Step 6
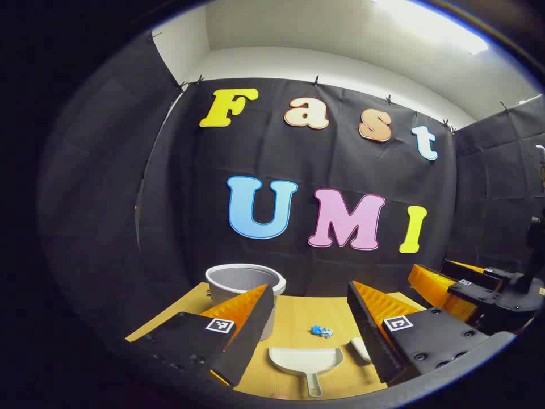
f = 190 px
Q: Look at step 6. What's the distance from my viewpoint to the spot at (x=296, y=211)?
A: 74.3 cm
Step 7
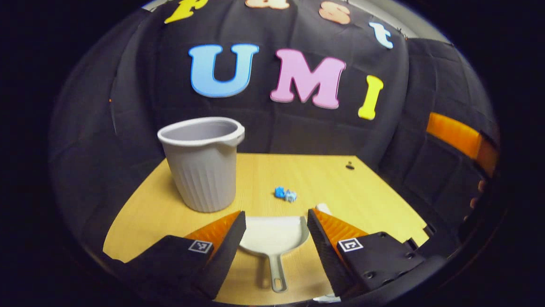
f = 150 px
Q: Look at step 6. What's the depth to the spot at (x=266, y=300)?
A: 12.6 cm
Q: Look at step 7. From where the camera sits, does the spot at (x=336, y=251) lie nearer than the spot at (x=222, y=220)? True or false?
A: True
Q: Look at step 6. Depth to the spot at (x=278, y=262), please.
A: 73.3 cm
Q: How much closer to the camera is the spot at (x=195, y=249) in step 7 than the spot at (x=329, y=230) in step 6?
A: 66.4 cm
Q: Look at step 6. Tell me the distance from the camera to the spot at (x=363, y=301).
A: 9.0 cm
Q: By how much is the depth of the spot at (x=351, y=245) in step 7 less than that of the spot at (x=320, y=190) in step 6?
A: 67.7 cm
